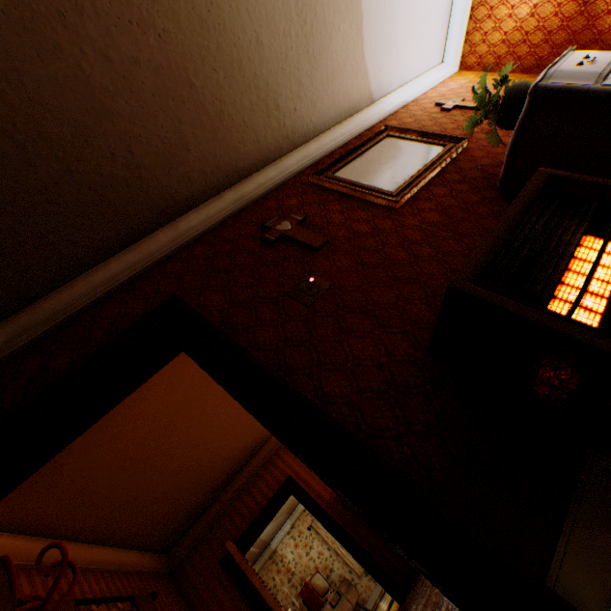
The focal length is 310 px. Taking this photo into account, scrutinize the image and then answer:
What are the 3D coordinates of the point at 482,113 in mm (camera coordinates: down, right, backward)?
(-1618, 1490, -2582)

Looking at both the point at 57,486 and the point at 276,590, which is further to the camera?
the point at 276,590

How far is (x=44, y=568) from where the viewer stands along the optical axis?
3044 millimetres

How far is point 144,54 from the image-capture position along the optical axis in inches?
80.5

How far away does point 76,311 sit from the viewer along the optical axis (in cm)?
222

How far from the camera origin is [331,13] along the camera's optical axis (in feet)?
9.76

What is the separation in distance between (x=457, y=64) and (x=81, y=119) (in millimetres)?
5452

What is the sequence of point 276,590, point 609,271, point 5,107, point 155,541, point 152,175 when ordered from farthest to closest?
point 276,590 → point 155,541 → point 152,175 → point 5,107 → point 609,271

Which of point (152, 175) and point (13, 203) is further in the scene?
point (152, 175)

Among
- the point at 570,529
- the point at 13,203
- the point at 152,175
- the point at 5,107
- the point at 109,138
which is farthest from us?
the point at 152,175

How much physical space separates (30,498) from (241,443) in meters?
3.04

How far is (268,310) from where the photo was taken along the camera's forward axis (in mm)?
2037

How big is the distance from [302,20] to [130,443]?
4.62 m

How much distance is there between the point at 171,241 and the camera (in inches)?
103

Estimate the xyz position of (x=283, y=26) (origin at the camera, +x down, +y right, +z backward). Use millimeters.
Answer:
(-2425, -190, -2672)

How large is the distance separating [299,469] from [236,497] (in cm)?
124

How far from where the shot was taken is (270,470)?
5947 millimetres

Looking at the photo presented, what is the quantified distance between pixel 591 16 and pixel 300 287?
5126 mm

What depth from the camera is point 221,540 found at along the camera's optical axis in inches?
210

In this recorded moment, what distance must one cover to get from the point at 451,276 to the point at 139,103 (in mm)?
2440

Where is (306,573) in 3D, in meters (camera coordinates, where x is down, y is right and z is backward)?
(8.00, 0.04, -9.25)

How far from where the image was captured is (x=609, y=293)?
1391 millimetres

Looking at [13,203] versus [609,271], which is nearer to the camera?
[609,271]
